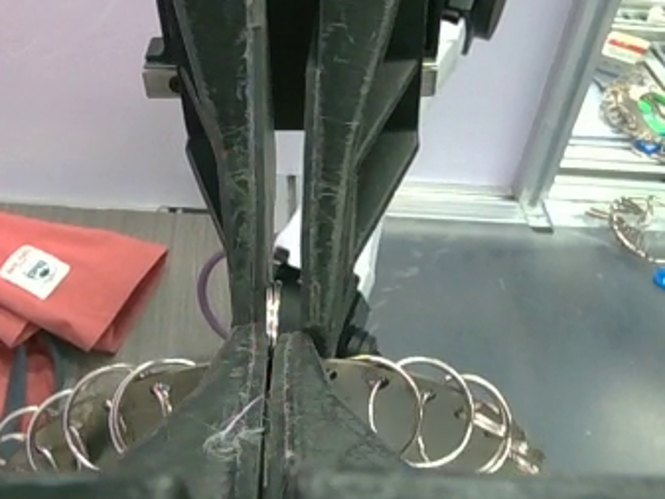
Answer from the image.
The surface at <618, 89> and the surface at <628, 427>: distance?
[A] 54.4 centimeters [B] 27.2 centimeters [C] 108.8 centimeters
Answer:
A
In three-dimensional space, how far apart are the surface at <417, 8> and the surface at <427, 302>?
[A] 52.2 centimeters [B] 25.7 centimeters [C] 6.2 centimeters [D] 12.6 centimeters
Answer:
A
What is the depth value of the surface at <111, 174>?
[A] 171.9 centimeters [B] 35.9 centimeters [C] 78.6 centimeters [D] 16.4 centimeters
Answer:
C
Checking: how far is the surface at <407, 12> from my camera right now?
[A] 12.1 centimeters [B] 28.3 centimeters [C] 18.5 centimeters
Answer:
C
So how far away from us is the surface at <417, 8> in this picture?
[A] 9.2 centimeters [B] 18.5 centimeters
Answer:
B
